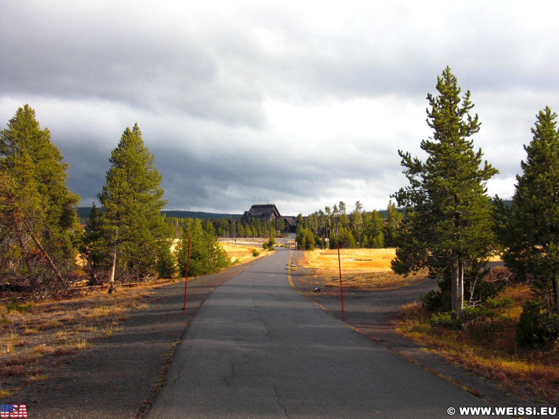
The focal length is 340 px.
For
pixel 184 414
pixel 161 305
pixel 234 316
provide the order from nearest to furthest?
pixel 184 414, pixel 234 316, pixel 161 305

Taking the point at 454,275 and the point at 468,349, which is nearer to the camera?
the point at 468,349

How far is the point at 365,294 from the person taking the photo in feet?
78.8

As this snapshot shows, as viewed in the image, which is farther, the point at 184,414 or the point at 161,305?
the point at 161,305

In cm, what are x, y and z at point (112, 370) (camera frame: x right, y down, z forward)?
(-347, 336, 699)

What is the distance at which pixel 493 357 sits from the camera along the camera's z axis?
9453mm

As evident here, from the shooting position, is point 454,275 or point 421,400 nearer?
point 421,400

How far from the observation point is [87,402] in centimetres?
531

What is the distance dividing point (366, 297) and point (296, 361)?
16276mm

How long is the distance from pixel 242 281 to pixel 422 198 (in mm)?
19222

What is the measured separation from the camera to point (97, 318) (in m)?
14.3

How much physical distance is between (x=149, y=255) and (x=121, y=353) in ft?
75.1

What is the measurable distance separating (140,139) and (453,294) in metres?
28.6

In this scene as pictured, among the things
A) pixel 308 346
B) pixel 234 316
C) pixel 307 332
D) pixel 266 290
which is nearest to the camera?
pixel 308 346

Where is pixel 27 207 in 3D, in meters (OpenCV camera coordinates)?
(-17.33, -0.17, 23.05)

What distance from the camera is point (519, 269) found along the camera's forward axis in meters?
10.8

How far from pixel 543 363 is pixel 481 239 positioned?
4097 mm

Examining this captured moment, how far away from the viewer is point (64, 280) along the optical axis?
84.0 feet

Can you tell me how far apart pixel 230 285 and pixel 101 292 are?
10.7 metres

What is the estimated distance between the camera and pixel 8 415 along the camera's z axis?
4891mm

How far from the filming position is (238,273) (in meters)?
37.5

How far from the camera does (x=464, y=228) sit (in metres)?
11.9

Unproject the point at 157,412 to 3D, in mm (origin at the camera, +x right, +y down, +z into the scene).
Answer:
(-1769, 2948, 4867)
